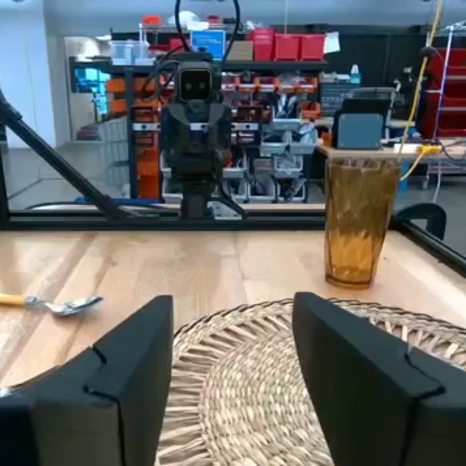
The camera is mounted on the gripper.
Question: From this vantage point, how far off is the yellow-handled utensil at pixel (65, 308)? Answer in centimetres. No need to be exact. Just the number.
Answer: 48

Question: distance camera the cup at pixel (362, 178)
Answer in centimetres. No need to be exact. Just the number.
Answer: 49

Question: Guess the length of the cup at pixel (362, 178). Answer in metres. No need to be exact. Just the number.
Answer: 0.16

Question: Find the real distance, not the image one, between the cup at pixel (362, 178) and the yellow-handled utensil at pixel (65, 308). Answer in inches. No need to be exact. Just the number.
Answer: 15

